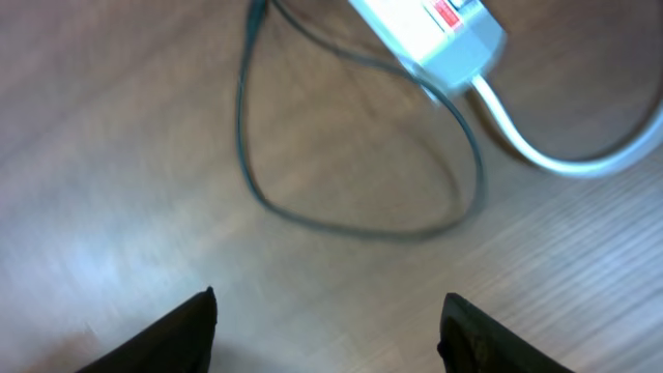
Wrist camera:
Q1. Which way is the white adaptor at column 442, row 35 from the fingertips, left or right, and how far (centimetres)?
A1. 7.7 cm right

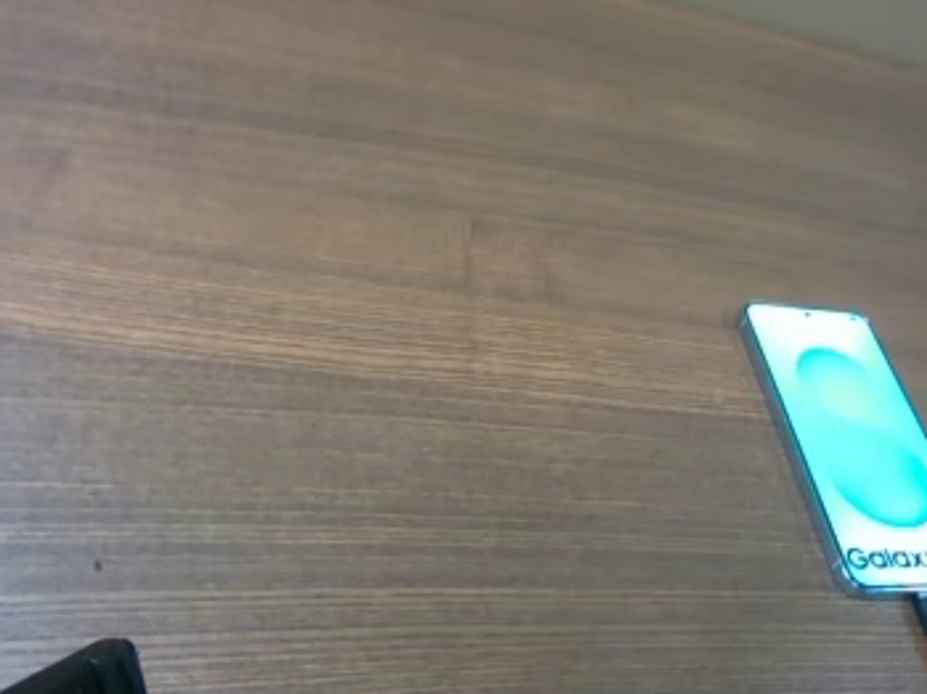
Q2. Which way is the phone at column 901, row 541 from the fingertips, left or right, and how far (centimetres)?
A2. 12.7 cm right

